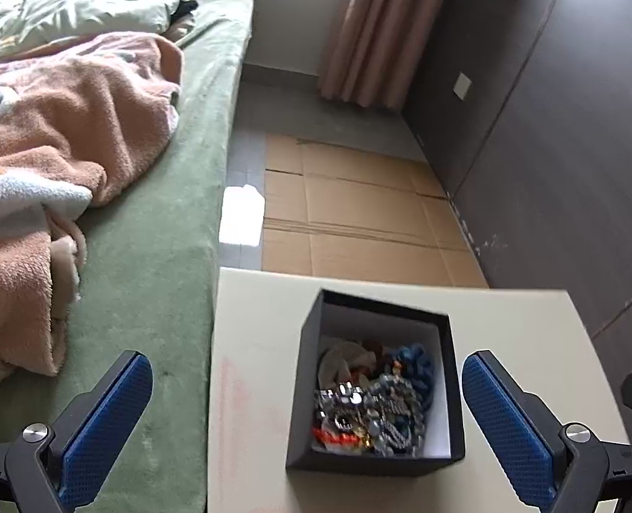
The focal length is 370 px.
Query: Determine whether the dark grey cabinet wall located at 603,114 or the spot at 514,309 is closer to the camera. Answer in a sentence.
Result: Between the dark grey cabinet wall located at 603,114 and the spot at 514,309, the one closer to the camera is the spot at 514,309.
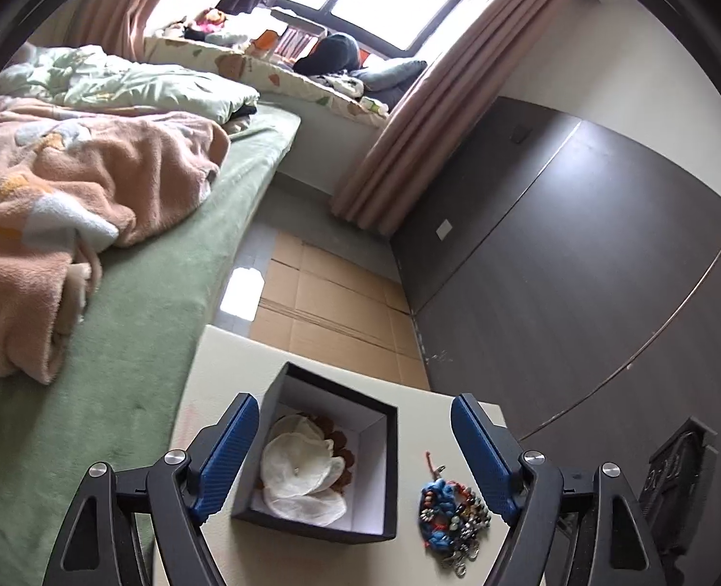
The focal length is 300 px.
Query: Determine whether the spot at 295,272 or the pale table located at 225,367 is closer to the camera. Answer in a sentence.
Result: Between the spot at 295,272 and the pale table located at 225,367, the one closer to the camera is the pale table located at 225,367.
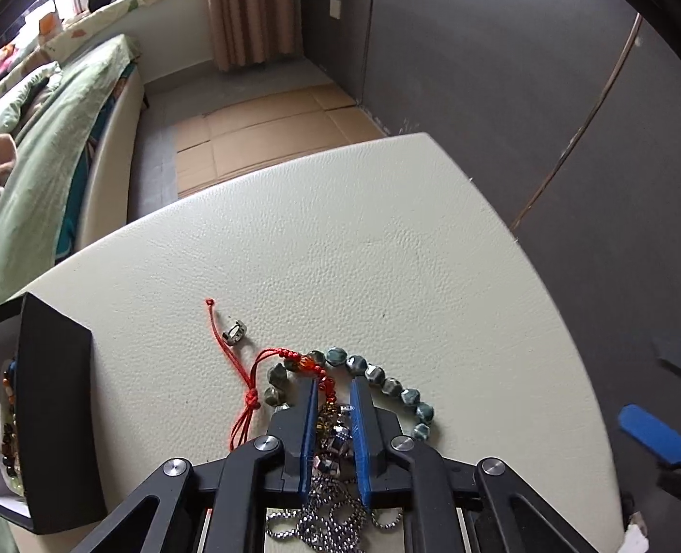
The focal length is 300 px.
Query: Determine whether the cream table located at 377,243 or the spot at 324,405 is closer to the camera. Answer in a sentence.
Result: Between the cream table located at 377,243 and the spot at 324,405, the one closer to the camera is the spot at 324,405.
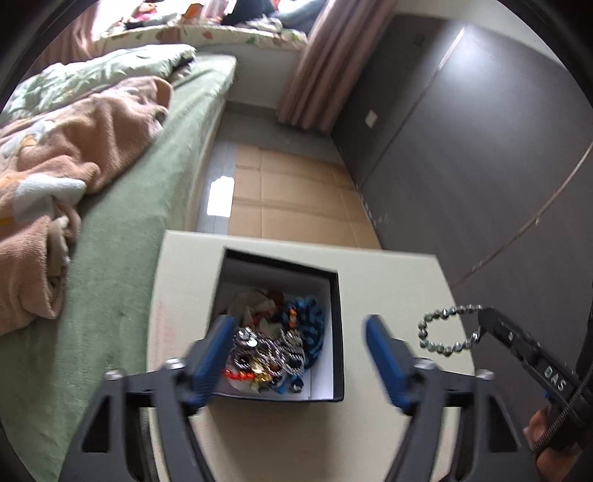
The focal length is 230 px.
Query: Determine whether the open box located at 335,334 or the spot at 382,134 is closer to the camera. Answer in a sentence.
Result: Between the open box located at 335,334 and the spot at 382,134, the one closer to the camera is the open box located at 335,334.
